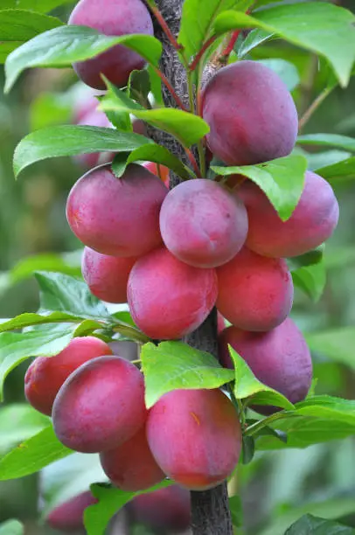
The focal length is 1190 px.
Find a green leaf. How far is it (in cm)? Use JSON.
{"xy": [74, 50], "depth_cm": 54.1}
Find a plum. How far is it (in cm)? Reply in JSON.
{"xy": [249, 114], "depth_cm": 57.7}
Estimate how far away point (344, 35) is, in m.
0.516
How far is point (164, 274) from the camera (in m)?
0.585
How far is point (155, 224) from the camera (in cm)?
58.9
